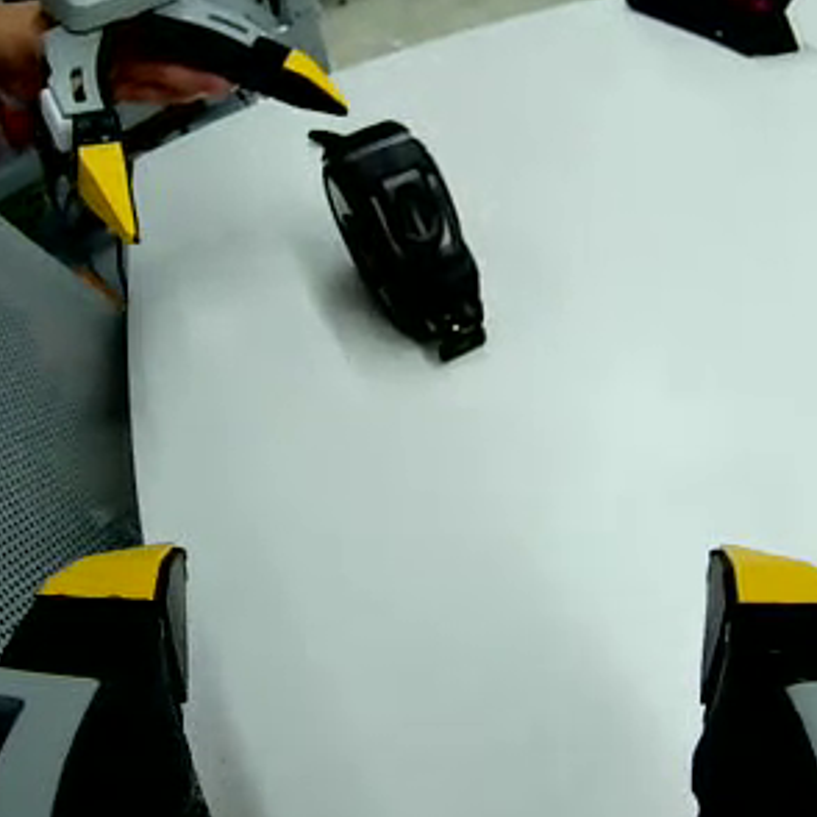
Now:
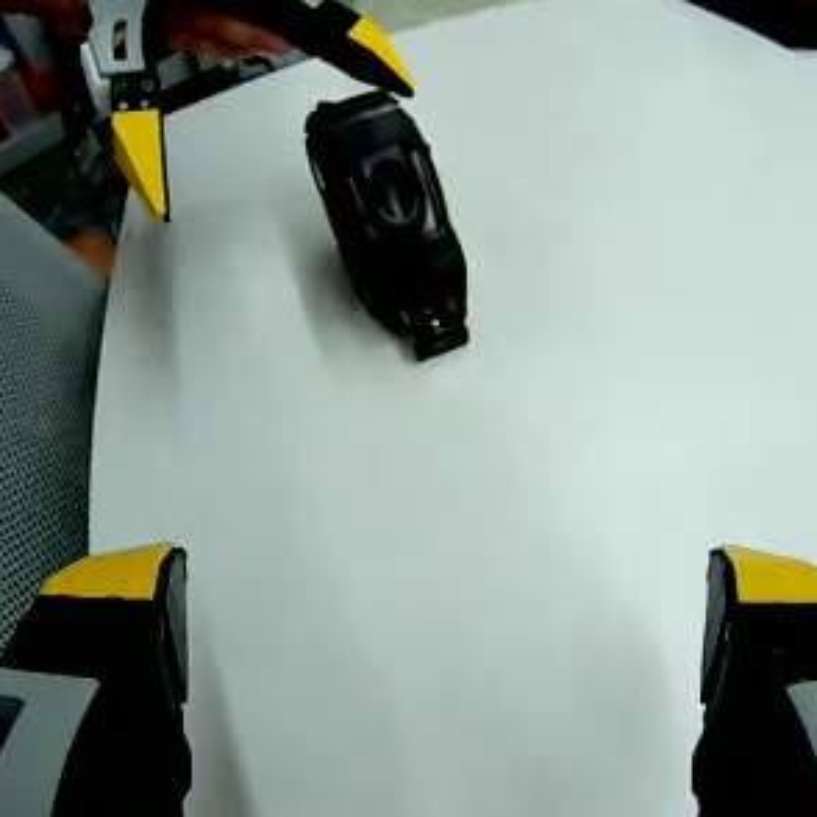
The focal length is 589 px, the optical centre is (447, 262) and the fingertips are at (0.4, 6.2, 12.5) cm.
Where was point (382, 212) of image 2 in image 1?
[407, 231]
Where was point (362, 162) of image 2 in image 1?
[385, 186]
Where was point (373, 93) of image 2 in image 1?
[386, 124]
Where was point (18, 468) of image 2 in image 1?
[52, 498]
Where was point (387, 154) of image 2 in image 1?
[406, 178]
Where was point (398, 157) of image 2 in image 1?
[417, 180]
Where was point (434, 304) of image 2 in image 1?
[453, 310]
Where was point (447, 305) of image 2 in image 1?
[465, 310]
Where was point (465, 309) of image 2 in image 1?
[482, 313]
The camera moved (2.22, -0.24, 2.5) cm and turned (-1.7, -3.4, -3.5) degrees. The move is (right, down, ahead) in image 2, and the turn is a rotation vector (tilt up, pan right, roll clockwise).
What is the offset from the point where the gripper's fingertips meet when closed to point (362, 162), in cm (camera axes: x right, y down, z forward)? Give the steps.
In image 1: (385, 186)
Lens distortion: small
With the camera's turn undone = (385, 186) rotated by (1.7, 3.4, 3.5) degrees = (425, 166)
Parallax in x = 425 - 362 = 63 px
Pixels from centre = 425 - 447 = -22 px
Depth = (focal length * move right - pixels from centre * move ahead) / parallax = (589 * 2.22 - (-22) * 2.5) / 63 = (1307.58 - (-55)) / 63 = 1362.58 / 63 = 21.6 cm
Right of the camera = (x - centre x) * depth / focal length = (362 - 447) * 21.6 / 589 = -3.1 cm
Down from the camera = (y - centre y) * depth / focal length = (162 - 262) * 21.6 / 589 = -3.7 cm
Offset = (right, down, depth) - fingertips = (-3.1, -3.7, 21.6) - (0.4, 6.2, 12.5) = (-3.5, -9.9, 9.1) cm
Between the fingers? no
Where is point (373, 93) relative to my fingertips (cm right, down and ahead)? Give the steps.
In image 1: (386, 124)
Lens distortion: small
With the camera's turn undone = (386, 124) rotated by (1.7, 3.4, 3.5) degrees = (430, 104)
Parallax in x = 430 - 373 = 57 px
Pixels from centre = 430 - 447 = -17 px
Depth = (focal length * move right - pixels from centre * move ahead) / parallax = (589 * 2.22 - (-17) * 2.5) / 57 = (1307.58 - (-42.5)) / 57 = 1350.08 / 57 = 23.7 cm
Right of the camera: about -3.1 cm
Down from the camera: about -7.1 cm
Offset = (right, down, depth) - fingertips = (-3.1, -7.1, 23.7) - (0.4, 6.2, 12.5) = (-3.5, -13.3, 11.2) cm
Between the fingers? no
